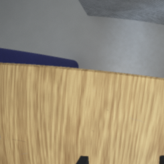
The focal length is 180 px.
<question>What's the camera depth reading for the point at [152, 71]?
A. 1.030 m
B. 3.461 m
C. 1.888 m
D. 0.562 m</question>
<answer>A. 1.030 m</answer>
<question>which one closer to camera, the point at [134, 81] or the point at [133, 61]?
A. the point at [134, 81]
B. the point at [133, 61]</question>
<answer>A. the point at [134, 81]</answer>
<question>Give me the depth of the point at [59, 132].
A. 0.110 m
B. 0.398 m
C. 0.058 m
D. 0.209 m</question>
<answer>D. 0.209 m</answer>
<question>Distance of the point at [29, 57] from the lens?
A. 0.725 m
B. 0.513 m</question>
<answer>B. 0.513 m</answer>
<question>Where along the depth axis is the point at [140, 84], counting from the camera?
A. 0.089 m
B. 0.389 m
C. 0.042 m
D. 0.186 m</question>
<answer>D. 0.186 m</answer>
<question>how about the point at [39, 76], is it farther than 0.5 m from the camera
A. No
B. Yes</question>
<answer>A. No</answer>
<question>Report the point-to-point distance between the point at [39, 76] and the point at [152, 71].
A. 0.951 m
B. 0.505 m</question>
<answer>A. 0.951 m</answer>
